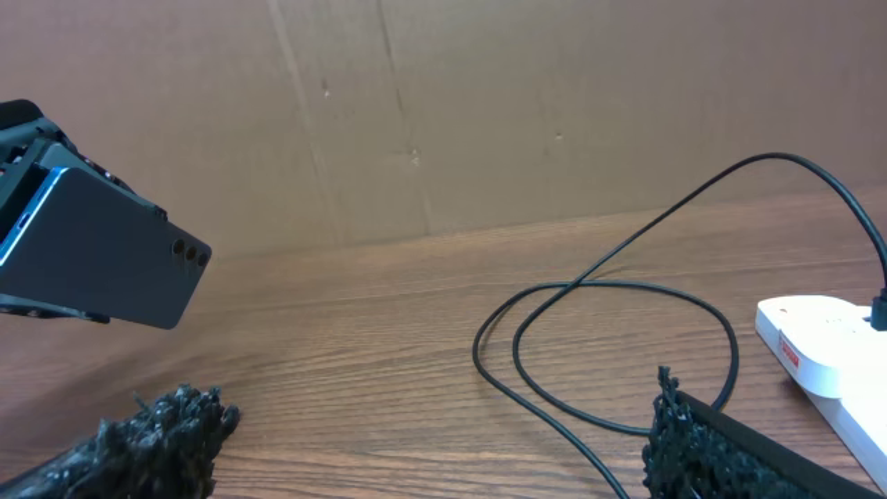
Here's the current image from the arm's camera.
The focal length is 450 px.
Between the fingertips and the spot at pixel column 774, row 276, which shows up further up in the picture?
the spot at pixel column 774, row 276
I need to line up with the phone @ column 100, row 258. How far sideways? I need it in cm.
left by 21.7 cm
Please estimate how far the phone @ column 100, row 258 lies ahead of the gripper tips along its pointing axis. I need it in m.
0.182 m
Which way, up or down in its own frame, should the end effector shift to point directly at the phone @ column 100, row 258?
down
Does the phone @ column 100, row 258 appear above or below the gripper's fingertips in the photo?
above
